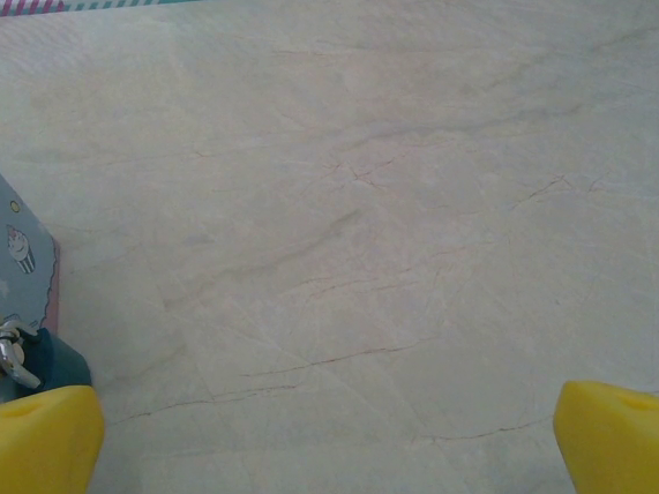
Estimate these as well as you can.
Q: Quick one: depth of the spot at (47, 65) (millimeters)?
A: 309 millimeters
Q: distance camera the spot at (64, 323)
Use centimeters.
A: 18.2 centimeters
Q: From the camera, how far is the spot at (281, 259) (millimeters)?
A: 198 millimeters
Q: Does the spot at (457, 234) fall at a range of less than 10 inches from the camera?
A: yep
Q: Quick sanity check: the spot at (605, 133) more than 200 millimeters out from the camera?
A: yep
